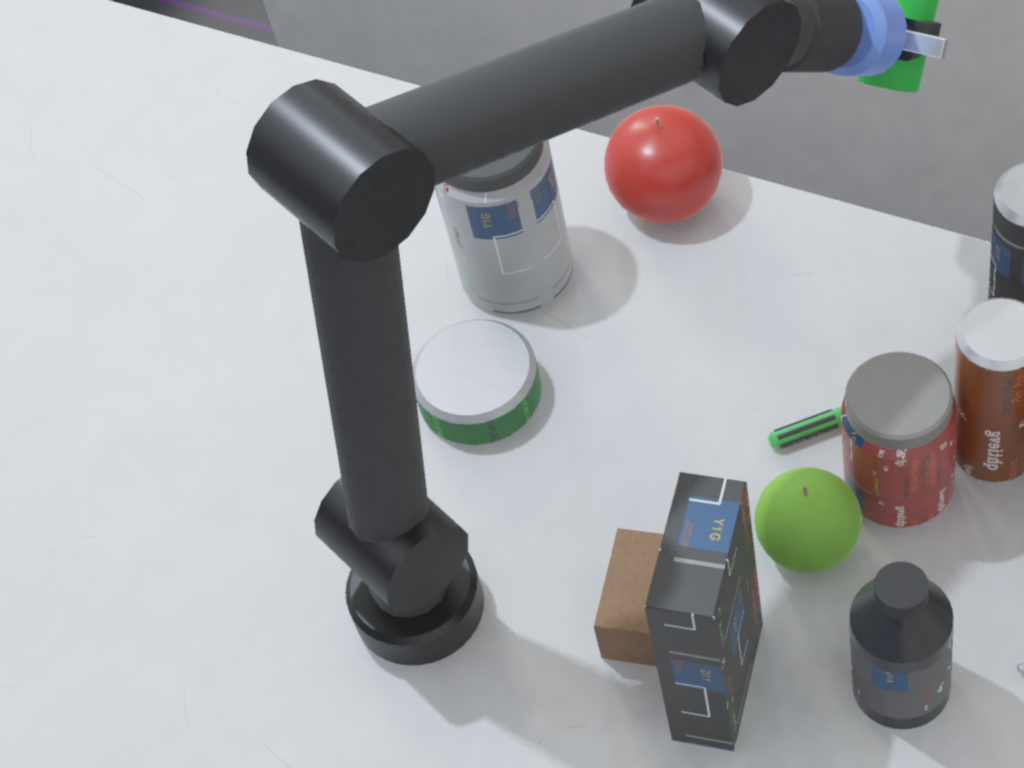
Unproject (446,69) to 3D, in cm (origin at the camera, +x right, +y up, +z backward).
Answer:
(-6.8, 32.8, -222.4)

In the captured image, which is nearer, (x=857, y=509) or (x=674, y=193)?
(x=857, y=509)

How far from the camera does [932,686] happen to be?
48.61 inches

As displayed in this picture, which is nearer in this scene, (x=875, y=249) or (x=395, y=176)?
(x=395, y=176)

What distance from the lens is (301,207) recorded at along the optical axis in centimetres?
103.8

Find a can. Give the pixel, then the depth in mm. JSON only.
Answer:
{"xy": [990, 390], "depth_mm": 1269}

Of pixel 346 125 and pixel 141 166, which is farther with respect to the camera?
pixel 141 166

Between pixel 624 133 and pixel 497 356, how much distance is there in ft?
0.603

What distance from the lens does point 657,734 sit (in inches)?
50.95

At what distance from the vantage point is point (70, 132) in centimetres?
165.4

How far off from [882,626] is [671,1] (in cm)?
36.7

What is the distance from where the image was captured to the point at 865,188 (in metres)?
2.064

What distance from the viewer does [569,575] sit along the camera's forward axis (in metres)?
1.366

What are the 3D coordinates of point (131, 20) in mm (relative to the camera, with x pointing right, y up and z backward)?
(-306, 292, -1714)

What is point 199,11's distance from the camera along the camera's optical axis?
2594mm

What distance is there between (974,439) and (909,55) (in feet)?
0.785

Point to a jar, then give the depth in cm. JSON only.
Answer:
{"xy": [509, 231], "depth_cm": 140.9}

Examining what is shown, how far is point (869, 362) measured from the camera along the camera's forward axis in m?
1.296

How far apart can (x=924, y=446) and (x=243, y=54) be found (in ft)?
2.212
